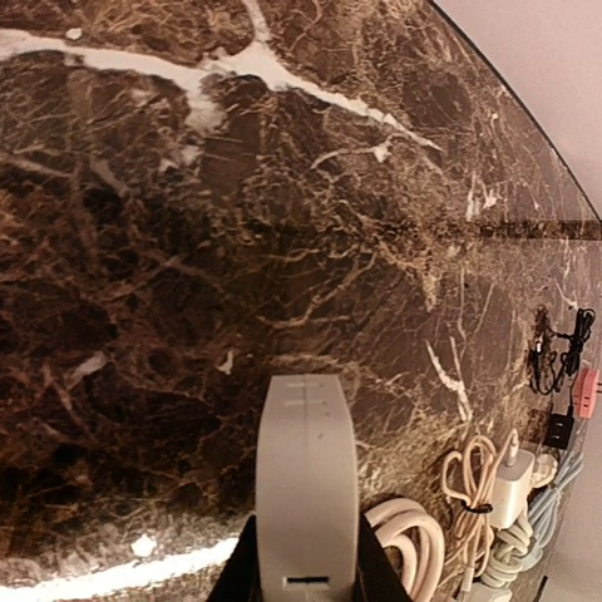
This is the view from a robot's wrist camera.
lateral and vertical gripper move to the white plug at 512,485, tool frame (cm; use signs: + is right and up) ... +14, -12
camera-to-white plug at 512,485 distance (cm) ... 24
